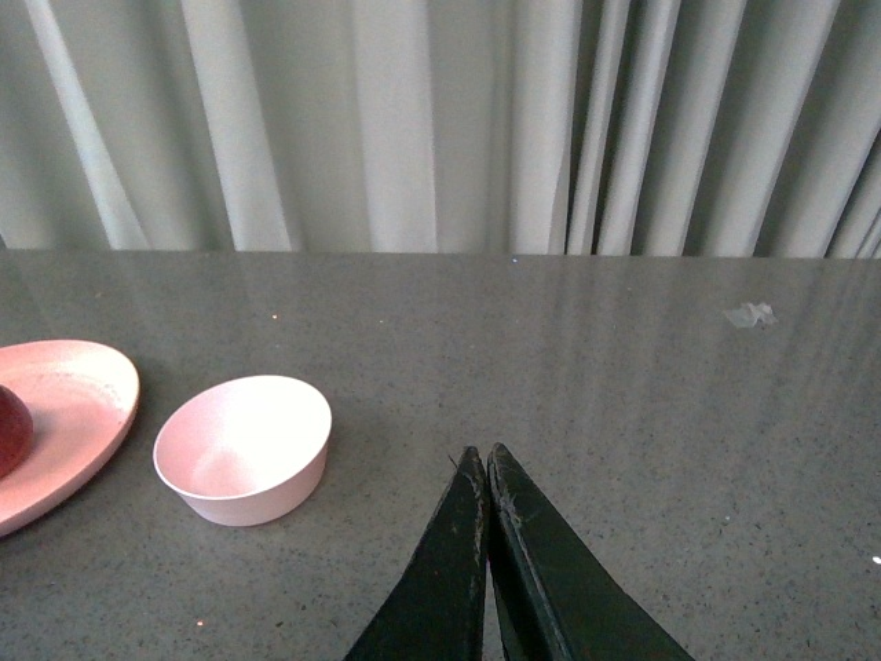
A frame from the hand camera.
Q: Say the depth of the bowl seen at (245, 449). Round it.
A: About 42 cm from the camera.
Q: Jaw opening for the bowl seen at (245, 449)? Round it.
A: About 12 cm across.
